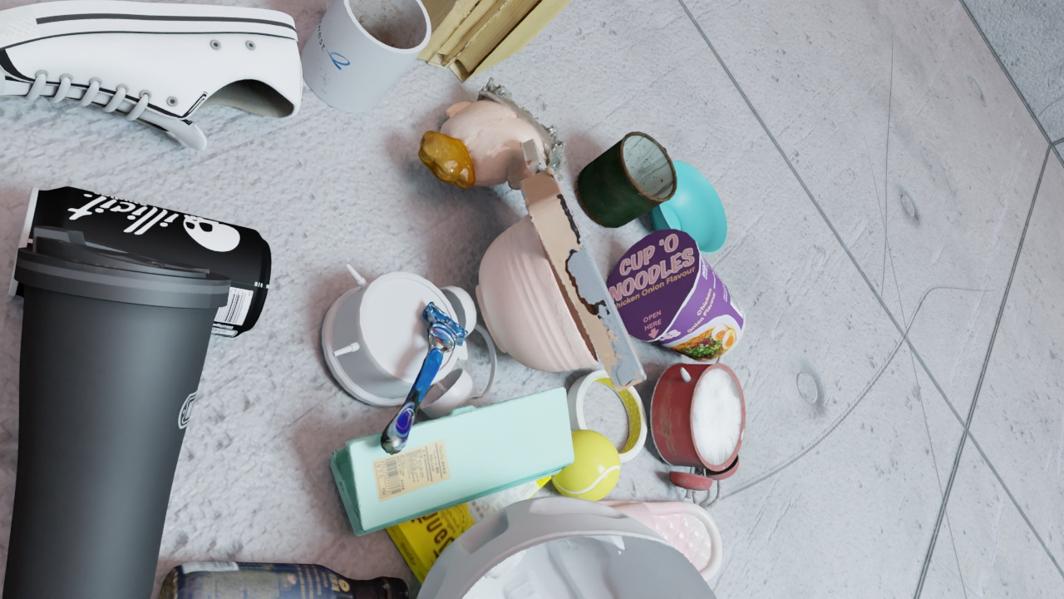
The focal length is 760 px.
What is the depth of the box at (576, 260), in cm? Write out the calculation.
Opposite edges: (521, 144), (629, 386)
Real span ≈ 24.6 cm
Span in the image = sqrt((629 - 521)^2 + (386 - 144)^2) = 265 px
Depth = focal length * real span / span in the image = 760 * 24.6 / 265 = 70.6 cm
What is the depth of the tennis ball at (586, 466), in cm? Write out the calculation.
Opposite edges: (599, 432), (569, 497)
Real span ≈ 6.4 cm
Span in the image = sqrt((599 - 569)^2 + (497 - 432)^2) = 72 px
Depth = focal length * real span / span in the image = 760 * 6.4 / 72 = 67.6 cm
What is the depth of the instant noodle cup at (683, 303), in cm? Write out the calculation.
Opposite edges: (636, 242), (716, 359)
Real span ≈ 15.3 cm
Span in the image = sqrt((716 - 636)^2 + (359 - 242)^2) = 142 px
Depth = focal length * real span / span in the image = 760 * 15.3 / 142 = 81.9 cm
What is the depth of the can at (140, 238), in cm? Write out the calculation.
Opposite edges: (23, 228), (268, 290)
Real span ≈ 17.1 cm
Span in the image = sqrt((268 - 23)^2 + (290 - 228)^2) = 253 px
Depth = focal length * real span / span in the image = 760 * 17.1 / 253 = 51.4 cm
